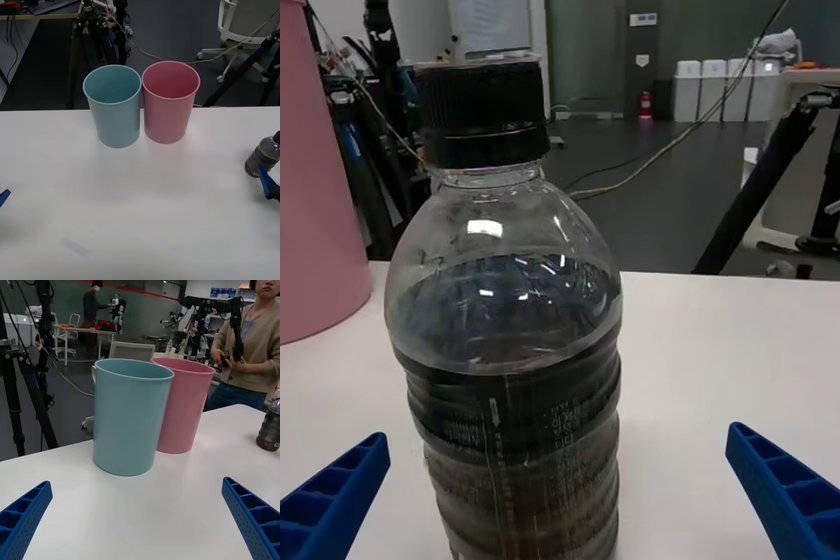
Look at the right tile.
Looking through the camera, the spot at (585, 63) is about 630.8 cm away.
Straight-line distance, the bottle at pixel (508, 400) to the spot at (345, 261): 29.9 cm.
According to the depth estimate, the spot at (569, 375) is 11.6 cm from the camera.
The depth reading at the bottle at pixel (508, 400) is 11.3 cm.
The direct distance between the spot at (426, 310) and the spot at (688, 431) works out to 18.4 cm.
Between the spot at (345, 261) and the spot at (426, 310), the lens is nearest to the spot at (426, 310).
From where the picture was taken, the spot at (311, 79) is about 32.2 cm away.
